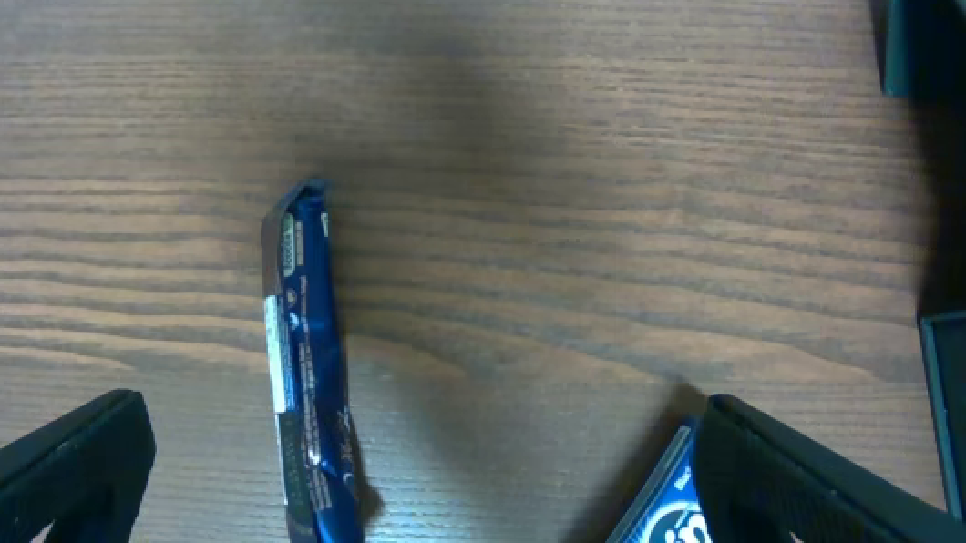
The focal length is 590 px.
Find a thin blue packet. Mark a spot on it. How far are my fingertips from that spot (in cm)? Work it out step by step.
Where the fingertips would meet: at (409, 426), depth ≈ 9.5 cm
Thin blue packet: at (307, 361), depth ≈ 21.1 cm
Forward = object depth - fingertip depth = 21.1 - 9.5 = 11.6 cm
Right of the fingertips ≈ -3.8 cm
Down from the fingertips ≈ 1.8 cm
Total distance = √(forward² + right² + down²) = √(11.6² + (-3.8)² + 1.8²) = 12.3 cm
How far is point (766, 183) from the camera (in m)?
0.252
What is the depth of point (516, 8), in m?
0.277
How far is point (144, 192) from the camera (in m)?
0.259
